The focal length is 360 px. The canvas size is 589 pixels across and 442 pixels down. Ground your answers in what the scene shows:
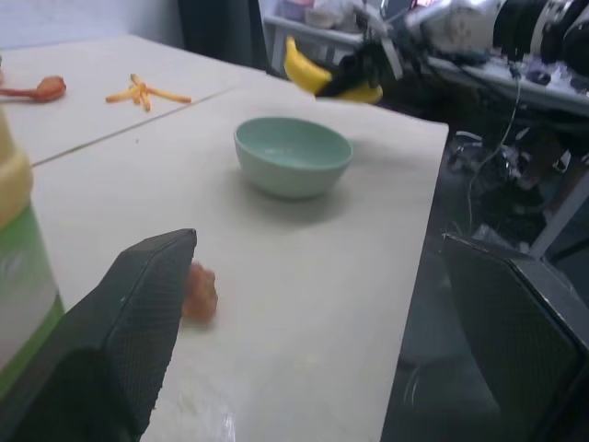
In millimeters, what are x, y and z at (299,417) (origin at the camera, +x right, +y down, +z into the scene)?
(3, 115, 211)

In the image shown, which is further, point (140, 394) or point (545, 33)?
point (545, 33)

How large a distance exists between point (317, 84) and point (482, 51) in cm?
19.6

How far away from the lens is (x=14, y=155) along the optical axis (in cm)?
9.4

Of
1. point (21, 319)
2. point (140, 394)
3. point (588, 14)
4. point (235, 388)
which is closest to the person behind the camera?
point (140, 394)

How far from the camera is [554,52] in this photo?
36.3 centimetres

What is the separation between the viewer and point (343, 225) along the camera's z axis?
0.370 meters

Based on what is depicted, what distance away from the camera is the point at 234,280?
0.286 m

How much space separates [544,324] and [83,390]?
77 millimetres

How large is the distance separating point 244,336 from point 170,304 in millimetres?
179

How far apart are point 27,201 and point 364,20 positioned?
16.59 inches

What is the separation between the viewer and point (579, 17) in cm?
33.9

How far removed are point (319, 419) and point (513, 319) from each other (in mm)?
175

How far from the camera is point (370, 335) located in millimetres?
266

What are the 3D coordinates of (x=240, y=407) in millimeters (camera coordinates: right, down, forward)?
(-31, 108, 210)

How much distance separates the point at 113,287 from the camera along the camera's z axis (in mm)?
65

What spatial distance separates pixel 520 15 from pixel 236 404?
0.442 meters

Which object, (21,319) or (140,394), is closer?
(140,394)

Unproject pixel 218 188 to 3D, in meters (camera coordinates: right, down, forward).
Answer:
(-0.081, -0.036, 0.389)

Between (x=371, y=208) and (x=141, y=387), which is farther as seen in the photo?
(x=371, y=208)

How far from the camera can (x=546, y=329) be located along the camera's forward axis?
6.2cm

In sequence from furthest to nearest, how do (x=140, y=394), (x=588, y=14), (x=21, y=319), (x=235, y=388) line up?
(x=588, y=14)
(x=235, y=388)
(x=21, y=319)
(x=140, y=394)

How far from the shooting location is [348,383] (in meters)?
0.233
